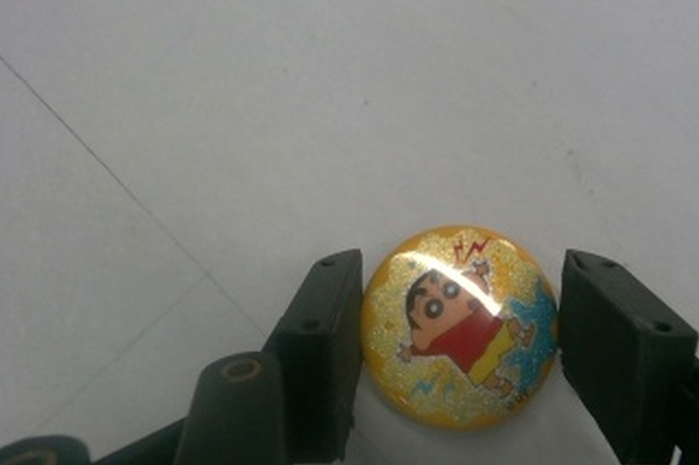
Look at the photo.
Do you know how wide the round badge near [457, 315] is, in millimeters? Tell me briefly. The round badge near [457, 315] is roughly 36 mm across.
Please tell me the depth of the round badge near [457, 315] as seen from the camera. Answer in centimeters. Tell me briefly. The range from the camera to the round badge near [457, 315] is 8.6 cm.
